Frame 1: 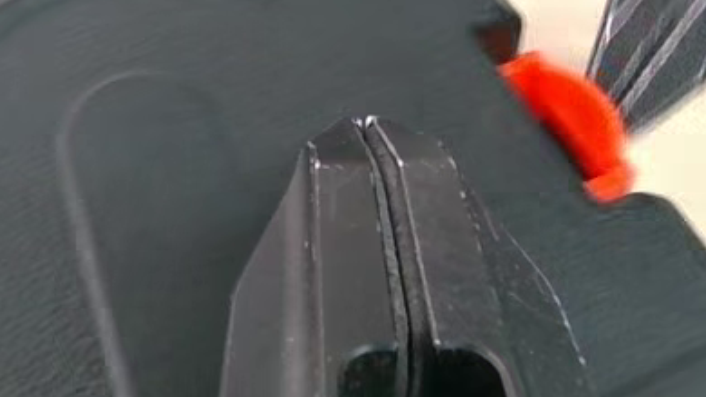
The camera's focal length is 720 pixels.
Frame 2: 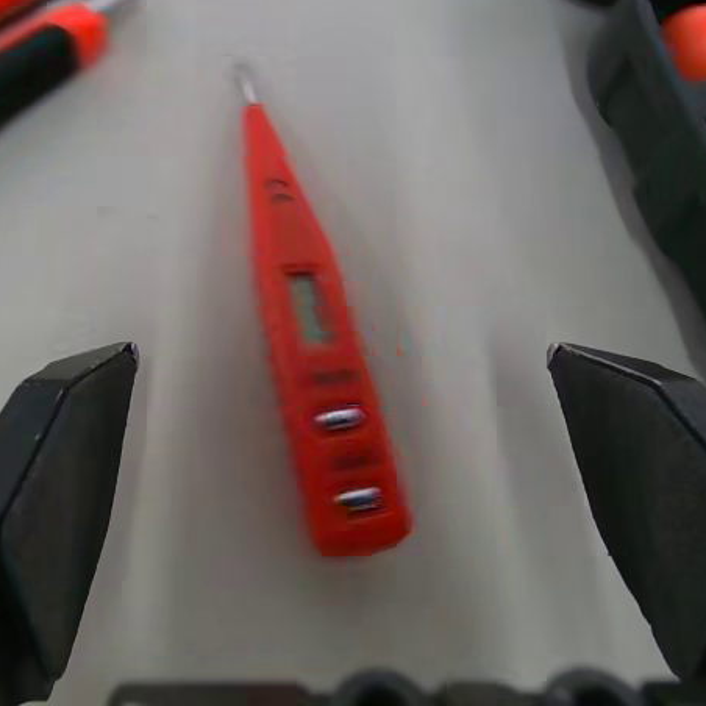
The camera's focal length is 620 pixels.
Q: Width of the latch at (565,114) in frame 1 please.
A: Something like 1.1 cm.
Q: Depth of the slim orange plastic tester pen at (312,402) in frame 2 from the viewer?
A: About 11.1 cm.
